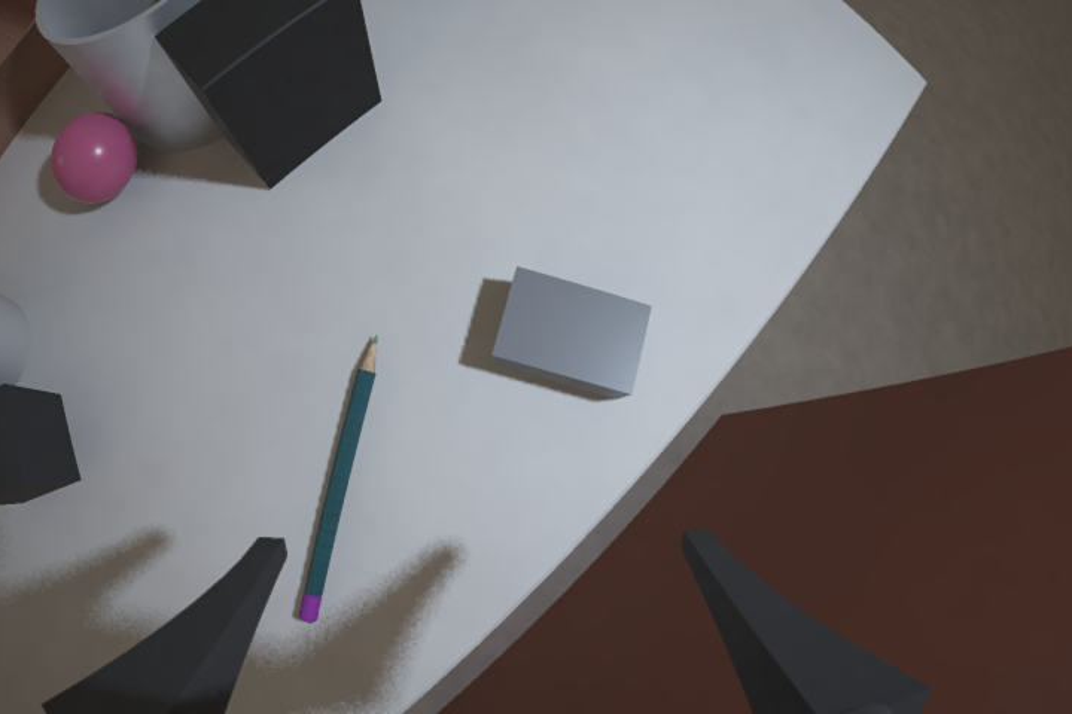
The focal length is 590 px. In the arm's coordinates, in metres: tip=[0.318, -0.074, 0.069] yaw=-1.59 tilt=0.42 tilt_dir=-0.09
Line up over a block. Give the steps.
Block: pixel (570, 333)
Spot straight below the gripper: (475, 508)
Offset right in the image ~ 0.036 m
Offset up in the image ~ 0.065 m
Image right, in the arm's axes = (cos(yaw), sin(yaw)) = (cos(-1.59), sin(-1.59)) = (-0.019, -1.000)
Image up, in the arm's axes = (-sin(yaw), cos(yaw)) = (1.000, -0.019)
Move = offset right * image right + offset up * image up = 0.036 * (-0.019, -1.000) + 0.065 * (1.000, -0.019) = (0.064, -0.037) m
Target = tip + move = (0.318, -0.074) + (0.064, -0.037) = (0.382, -0.111) m
Distance to move = sqrt(0.064**2 + (-0.037)**2) = 0.074 m
Lined up to begin with (within 0.02 m)? 0.074 >= 0.02, so no
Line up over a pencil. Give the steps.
Pencil: pixel (338, 487)
Spot straight below the gripper: (475, 508)
Offset right in the image ~ -0.051 m
Offset up in the image ~ 0.009 m
Image right, in the arm's axes = (cos(yaw), sin(yaw)) = (cos(-1.59), sin(-1.59)) = (-0.019, -1.000)
Image up, in the arm's axes = (-sin(yaw), cos(yaw)) = (1.000, -0.019)
Move = offset right * image right + offset up * image up = -0.051 * (-0.019, -1.000) + 0.009 * (1.000, -0.019) = (0.010, 0.051) m
Target = tip + move = (0.318, -0.074) + (0.010, 0.051) = (0.328, -0.023) m
Distance to move = sqrt(0.010**2 + 0.051**2) = 0.052 m
Lined up to begin with (within 0.02 m)? 0.052 >= 0.02, so no
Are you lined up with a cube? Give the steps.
Cube: pixel (11, 446)
Spot straight below the gripper: (475, 508)
Offset right in the image ~ -0.184 m
Offset up in the image ~ 0.019 m
Image right, in the arm's axes = (cos(yaw), sin(yaw)) = (cos(-1.59), sin(-1.59)) = (-0.019, -1.000)
Image up, in the arm's axes = (-sin(yaw), cos(yaw)) = (1.000, -0.019)
Move = offset right * image right + offset up * image up = -0.184 * (-0.019, -1.000) + 0.019 * (1.000, -0.019) = (0.022, 0.184) m
Target = tip + move = (0.318, -0.074) + (0.022, 0.184) = (0.340, 0.110) m
Distance to move = sqrt(0.022**2 + 0.184**2) = 0.185 m
Lined up (within 0.02 m)? 0.185 >= 0.02, so no
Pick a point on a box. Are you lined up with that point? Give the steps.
Box: pixel (276, 73)
Spot straight below the gripper: (475, 508)
Offset right in the image ~ -0.069 m
Offset up in the image ~ 0.152 m
Image right, in the arm's axes = (cos(yaw), sin(yaw)) = (cos(-1.59), sin(-1.59)) = (-0.019, -1.000)
Image up, in the arm's axes = (-sin(yaw), cos(yaw)) = (1.000, -0.019)
Move = offset right * image right + offset up * image up = -0.069 * (-0.019, -1.000) + 0.152 * (1.000, -0.019) = (0.153, 0.066) m
Target = tip + move = (0.318, -0.074) + (0.153, 0.066) = (0.471, -0.008) m
Distance to move = sqrt(0.153**2 + 0.066**2) = 0.167 m
Lined up (within 0.02 m)? 0.167 >= 0.02, so no
